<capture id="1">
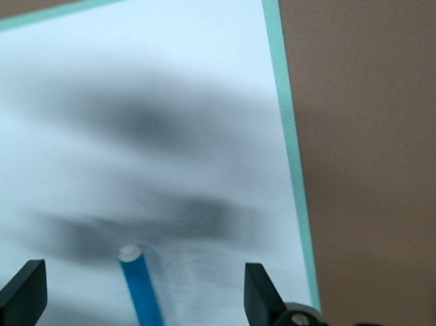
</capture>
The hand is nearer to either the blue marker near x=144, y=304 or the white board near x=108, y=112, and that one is the blue marker.
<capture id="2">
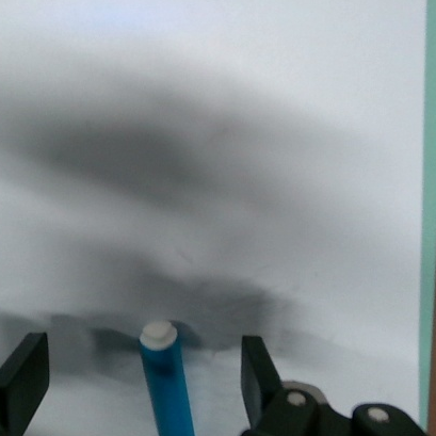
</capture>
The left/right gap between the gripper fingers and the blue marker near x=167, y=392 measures 0.008 m to the right.
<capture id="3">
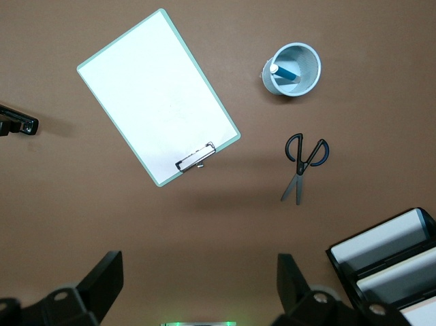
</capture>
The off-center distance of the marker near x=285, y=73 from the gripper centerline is 0.133 m to the right.
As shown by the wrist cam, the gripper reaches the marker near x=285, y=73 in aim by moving up.
